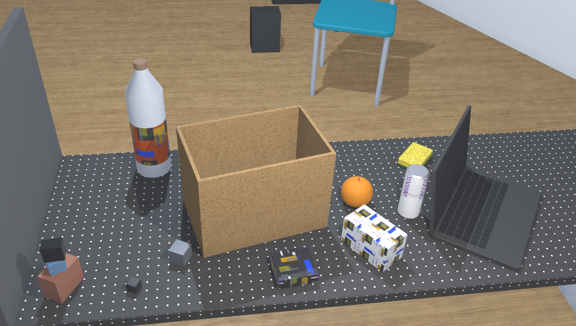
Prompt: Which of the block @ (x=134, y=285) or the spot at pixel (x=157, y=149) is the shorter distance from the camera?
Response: The block @ (x=134, y=285).

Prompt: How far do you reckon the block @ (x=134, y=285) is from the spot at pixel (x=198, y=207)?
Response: 0.20 m.

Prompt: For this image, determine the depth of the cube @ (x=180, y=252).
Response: 1.19 m.

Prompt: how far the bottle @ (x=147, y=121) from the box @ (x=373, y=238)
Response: 0.59 m.

